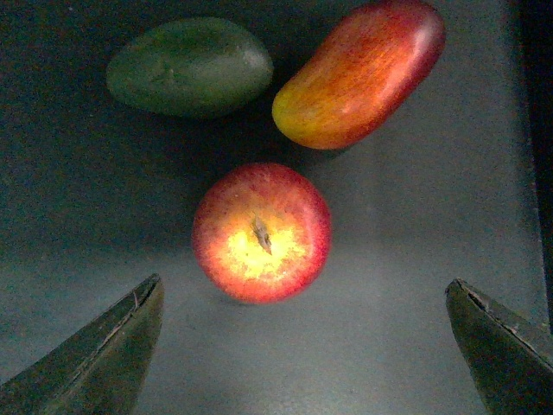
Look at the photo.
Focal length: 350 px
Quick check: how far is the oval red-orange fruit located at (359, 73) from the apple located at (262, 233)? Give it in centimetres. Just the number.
10.9
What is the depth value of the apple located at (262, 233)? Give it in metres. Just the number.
0.164
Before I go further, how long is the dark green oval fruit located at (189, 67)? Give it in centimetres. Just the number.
9.7
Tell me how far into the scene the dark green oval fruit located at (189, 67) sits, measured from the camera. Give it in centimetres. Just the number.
19.0
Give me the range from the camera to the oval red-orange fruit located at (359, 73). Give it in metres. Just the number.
0.195
